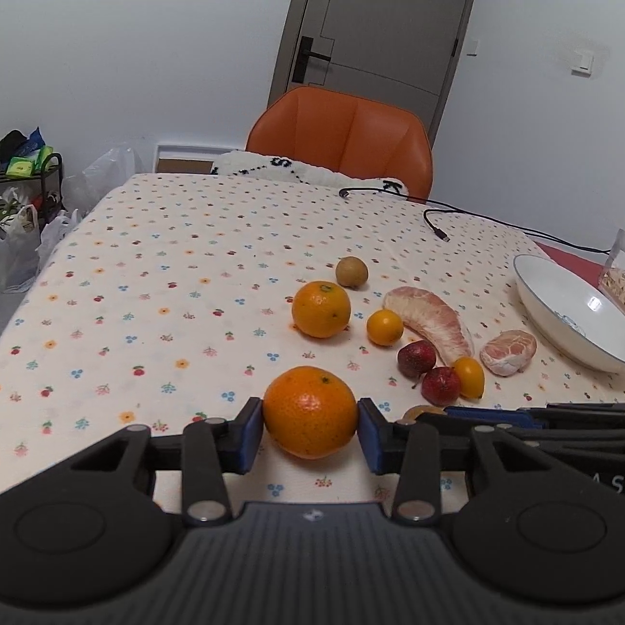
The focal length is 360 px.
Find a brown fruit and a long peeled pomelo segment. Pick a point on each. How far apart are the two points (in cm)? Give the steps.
Brown fruit: pixel (352, 272), depth ≈ 29.2 cm
Long peeled pomelo segment: pixel (424, 311), depth ≈ 26.9 cm
Difference in the image plane ≈ 6.3 cm
Depth difference = 29.2 - 26.9 = 2.3 cm
Distance = sqrt(difference in the image plane^2 + depth difference^2) = sqrt(6.3^2 + 2.3^2) = 6.7 cm
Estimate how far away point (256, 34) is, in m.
1.203
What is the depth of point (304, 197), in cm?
47.1
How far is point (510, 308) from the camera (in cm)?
34.6
